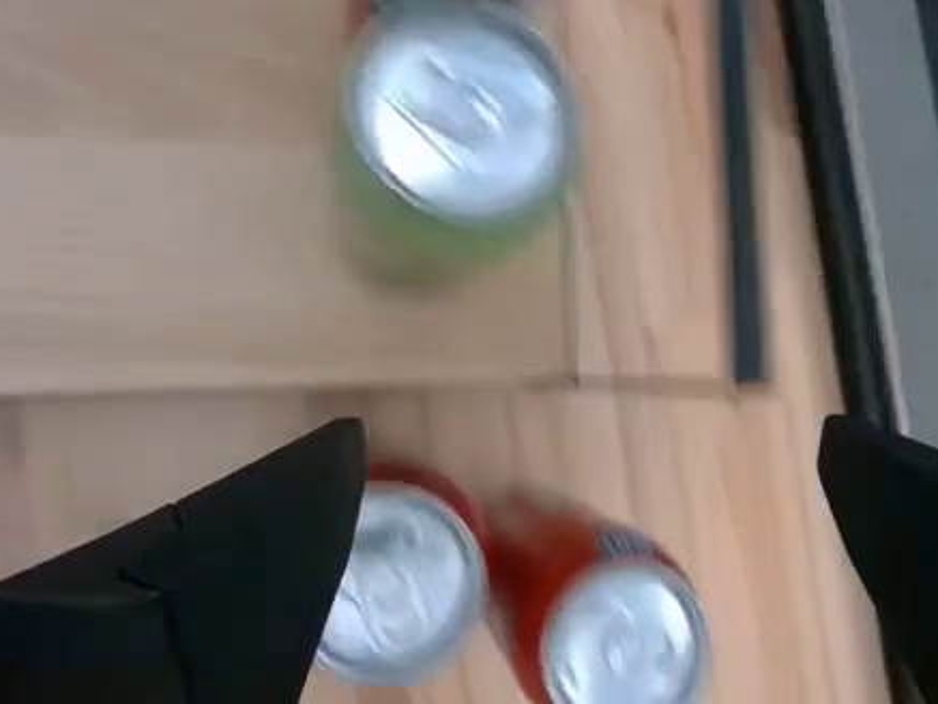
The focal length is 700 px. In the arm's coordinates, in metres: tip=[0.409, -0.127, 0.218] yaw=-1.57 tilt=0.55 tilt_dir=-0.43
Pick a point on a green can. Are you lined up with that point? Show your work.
Green can: pixel (456, 114)
Spot straight below the gripper: (438, 426)
Error right in the picture ~ -0.018 m (as if seen from straight overhead; perspective puts the point's pixel right of the landing spot)
Error up in the picture ~ 0.074 m
Picture right, in the arm's axes = (cos(yaw), sin(yaw)) = (cos(-1.57), sin(-1.57)) = (0.001, -1.000)
Picture up, in the arm's axes = (-sin(yaw), cos(yaw)) = (1.000, 0.001)
Move = error right * picture right + error up * picture up = -0.018 * (0.001, -1.000) + 0.074 * (1.000, 0.001) = (0.074, 0.018) m
Goal = tip + move = (0.409, -0.127) + (0.074, 0.018) = (0.483, -0.109) m
Distance to move = sqrt(0.074**2 + 0.018**2) = 0.076 m
Lined up (within 0.02 m)? 0.076 >= 0.02, so no
